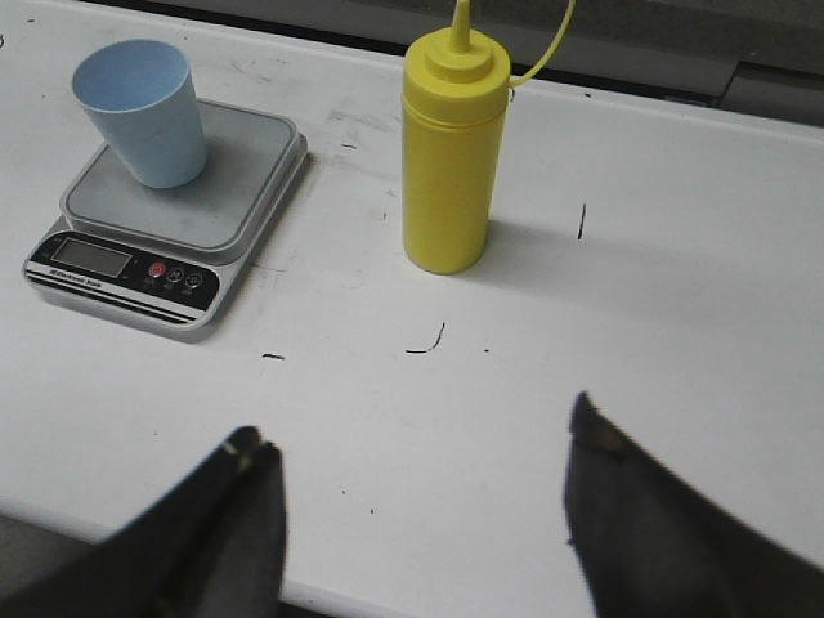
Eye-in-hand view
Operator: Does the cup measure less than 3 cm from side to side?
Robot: Nope
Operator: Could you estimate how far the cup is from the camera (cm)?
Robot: About 45.1 cm.
